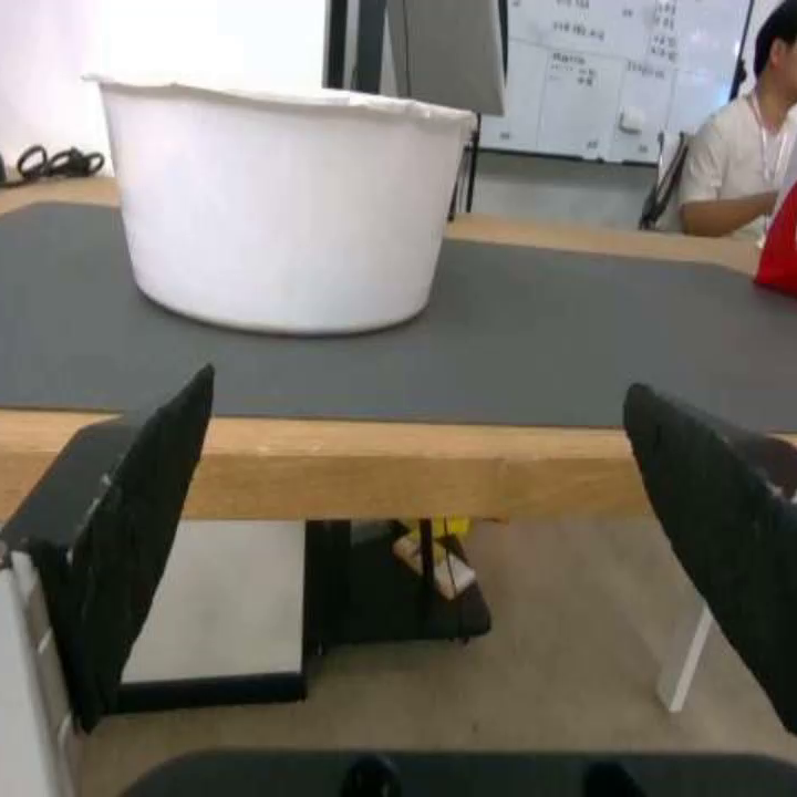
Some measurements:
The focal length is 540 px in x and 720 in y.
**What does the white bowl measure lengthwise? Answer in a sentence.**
The physical length of the white bowl comes to roughly 18.9 cm.

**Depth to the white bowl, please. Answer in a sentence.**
The white bowl has a depth from the camera of 26.9 cm.

